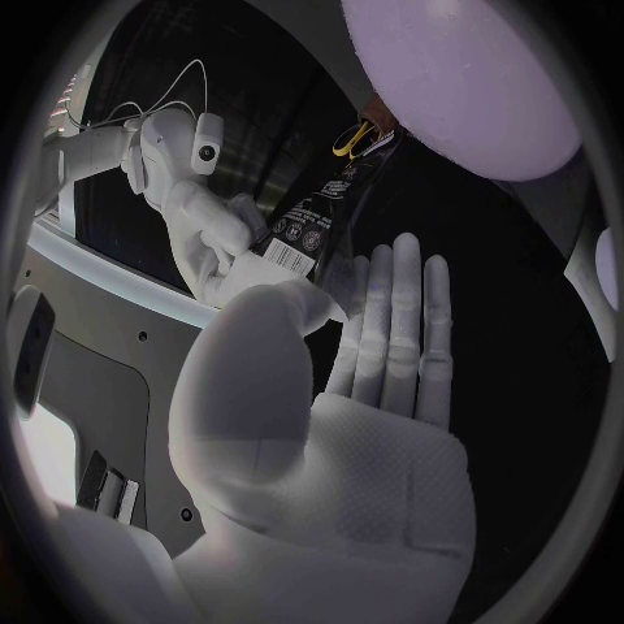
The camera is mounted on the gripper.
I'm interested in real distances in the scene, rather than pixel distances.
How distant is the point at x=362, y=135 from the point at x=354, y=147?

Approx. 2.5 cm

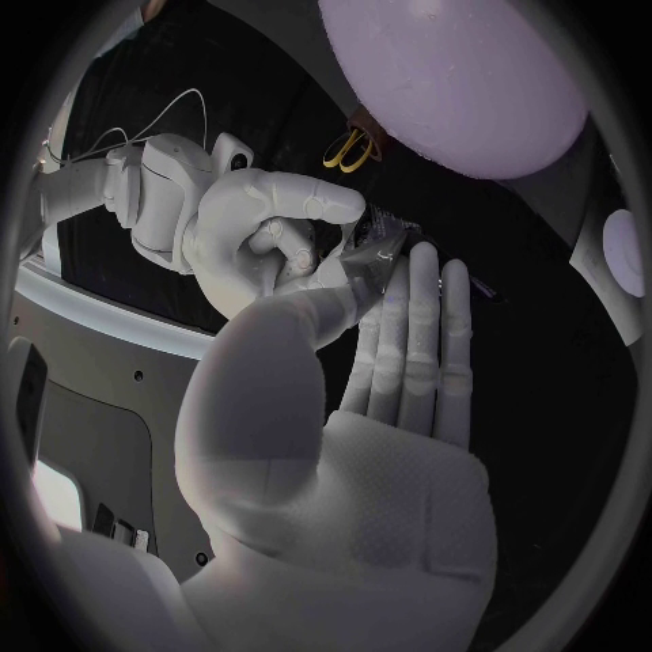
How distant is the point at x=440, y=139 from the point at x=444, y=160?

Approx. 2.0 cm

